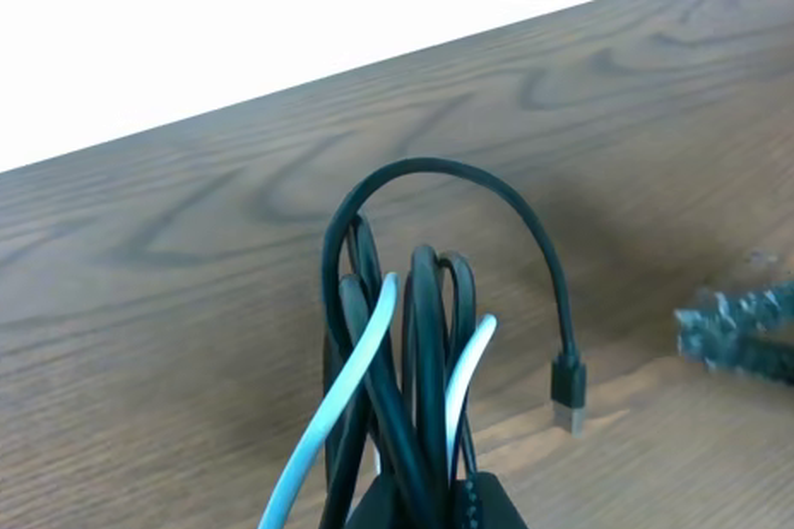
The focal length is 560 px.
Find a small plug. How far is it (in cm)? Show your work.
Position in the image: (568, 370)
Endpoints: (568, 356), (568, 430)
Apparent span = 430 - 356 = 74 px
True span ≈ 4.7 cm
Distance from the camera = focal length · true span / apparent span = 560 · 4.7 / 74 = 35.6 cm
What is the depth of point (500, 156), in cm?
44.6
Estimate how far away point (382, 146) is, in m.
0.44
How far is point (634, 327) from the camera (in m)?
0.39
